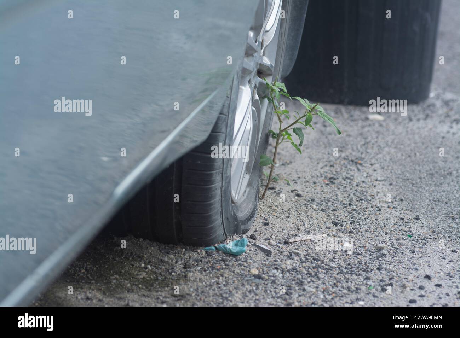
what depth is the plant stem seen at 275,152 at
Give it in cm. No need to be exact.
125 cm.

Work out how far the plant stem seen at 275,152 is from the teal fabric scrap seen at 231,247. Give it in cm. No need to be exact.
26 cm.

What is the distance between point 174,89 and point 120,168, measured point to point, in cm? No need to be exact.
12 cm.

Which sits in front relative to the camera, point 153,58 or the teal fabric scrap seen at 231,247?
Point 153,58.

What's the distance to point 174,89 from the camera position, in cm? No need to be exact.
82 cm.

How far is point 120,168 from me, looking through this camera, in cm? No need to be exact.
75 cm.

